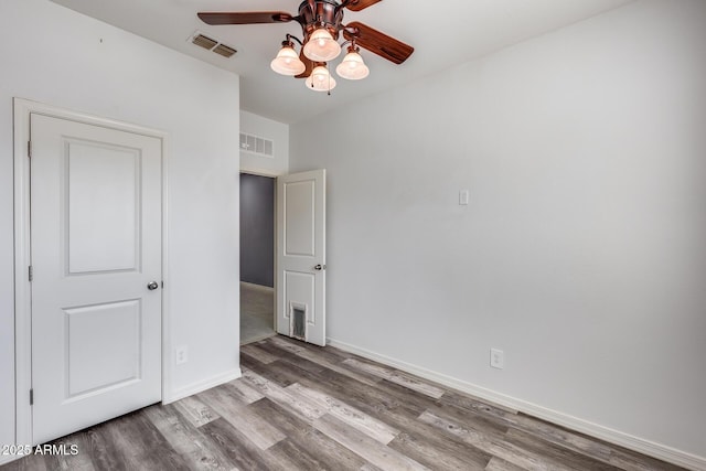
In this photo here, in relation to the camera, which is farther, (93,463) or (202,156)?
(202,156)

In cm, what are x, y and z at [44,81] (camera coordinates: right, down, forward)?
(-187, -94, 198)

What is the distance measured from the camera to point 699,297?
6.01ft

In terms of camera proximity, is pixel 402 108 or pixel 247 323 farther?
pixel 247 323

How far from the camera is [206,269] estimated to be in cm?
273

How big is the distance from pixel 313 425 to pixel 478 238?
6.05 feet

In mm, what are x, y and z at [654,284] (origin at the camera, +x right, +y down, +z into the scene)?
(1804, 290, 1950)

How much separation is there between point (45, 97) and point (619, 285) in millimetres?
3725

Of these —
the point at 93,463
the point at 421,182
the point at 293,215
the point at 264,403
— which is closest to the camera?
the point at 93,463

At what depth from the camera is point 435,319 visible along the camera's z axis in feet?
9.50

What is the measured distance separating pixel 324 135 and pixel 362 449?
121 inches

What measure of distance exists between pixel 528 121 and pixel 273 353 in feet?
10.5

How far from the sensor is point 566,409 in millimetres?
2230

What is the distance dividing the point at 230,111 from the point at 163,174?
82 cm

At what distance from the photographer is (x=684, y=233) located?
6.12 ft

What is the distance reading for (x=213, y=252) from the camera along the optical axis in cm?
277

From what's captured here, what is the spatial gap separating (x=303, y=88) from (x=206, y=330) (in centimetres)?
237

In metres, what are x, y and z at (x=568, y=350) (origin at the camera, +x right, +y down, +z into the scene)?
(1.47, 0.78, 2.23)

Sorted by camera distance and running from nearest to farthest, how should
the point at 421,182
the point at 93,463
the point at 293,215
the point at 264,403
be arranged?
the point at 93,463
the point at 264,403
the point at 421,182
the point at 293,215

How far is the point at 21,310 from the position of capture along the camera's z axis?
191 cm

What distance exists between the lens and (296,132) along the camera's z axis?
4.13 meters

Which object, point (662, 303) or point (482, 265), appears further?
point (482, 265)

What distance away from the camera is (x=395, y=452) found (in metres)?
1.97
